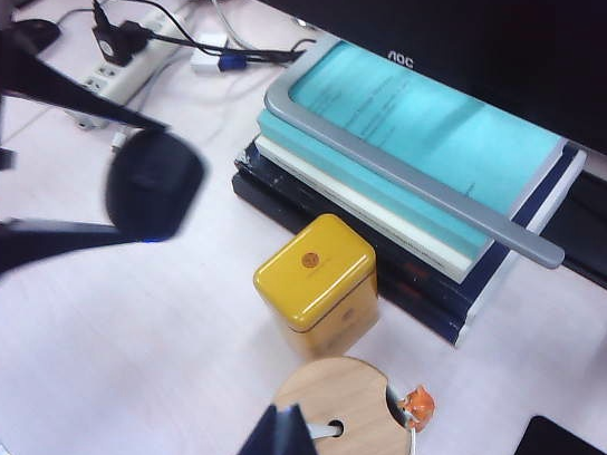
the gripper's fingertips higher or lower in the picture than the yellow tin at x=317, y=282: lower
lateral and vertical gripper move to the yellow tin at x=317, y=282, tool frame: left 0.5cm, then down 15.0cm
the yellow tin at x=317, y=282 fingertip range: 27.0cm
